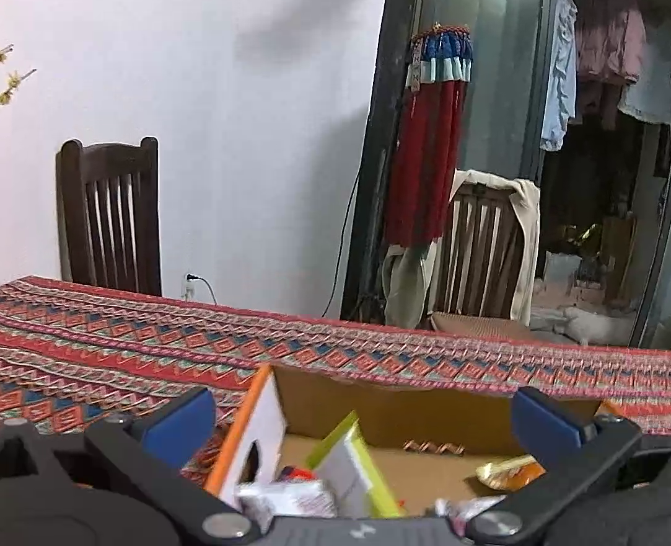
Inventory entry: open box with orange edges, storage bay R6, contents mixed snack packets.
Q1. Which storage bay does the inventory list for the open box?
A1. The inventory lists the open box in storage bay R6.

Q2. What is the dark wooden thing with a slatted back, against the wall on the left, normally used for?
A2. Sitting on

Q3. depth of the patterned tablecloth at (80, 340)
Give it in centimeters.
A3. Around 50.6 cm.

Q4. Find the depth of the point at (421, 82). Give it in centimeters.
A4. Around 139.4 cm.

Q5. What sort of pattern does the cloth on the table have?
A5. Stripes with rows of geometric diamond shapes

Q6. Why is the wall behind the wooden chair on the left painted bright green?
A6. It isn't green; it's white.

